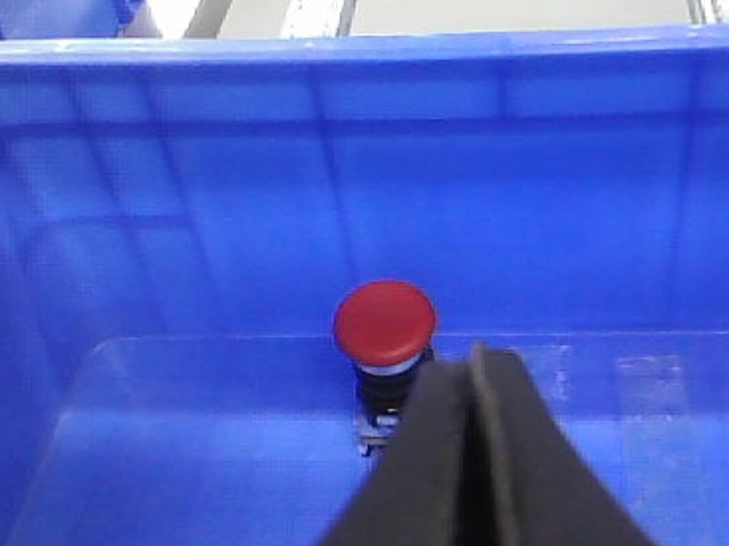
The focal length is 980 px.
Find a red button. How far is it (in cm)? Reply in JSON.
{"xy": [386, 320], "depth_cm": 36.9}
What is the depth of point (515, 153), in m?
0.380
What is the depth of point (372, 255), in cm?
42.3
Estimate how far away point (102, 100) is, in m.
0.373
